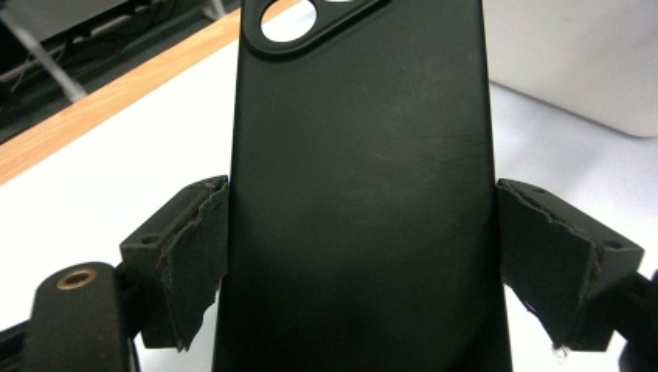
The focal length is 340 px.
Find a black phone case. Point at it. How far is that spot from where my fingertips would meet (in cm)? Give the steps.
Where the fingertips would meet: at (360, 205), depth ≈ 11.2 cm
Black phone case: at (362, 287), depth ≈ 8.2 cm
Ahead = object depth - fingertip depth = 8.2 - 11.2 = -3.0 cm
Right of the fingertips ≈ -0.2 cm
Down from the fingertips ≈ 1.8 cm
Total distance = √(ahead² + right² + down²) = √((-3.0)² + (-0.2)² + 1.8²) = 3.5 cm
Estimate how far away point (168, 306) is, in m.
0.065
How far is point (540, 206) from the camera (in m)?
0.074
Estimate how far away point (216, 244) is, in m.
0.083
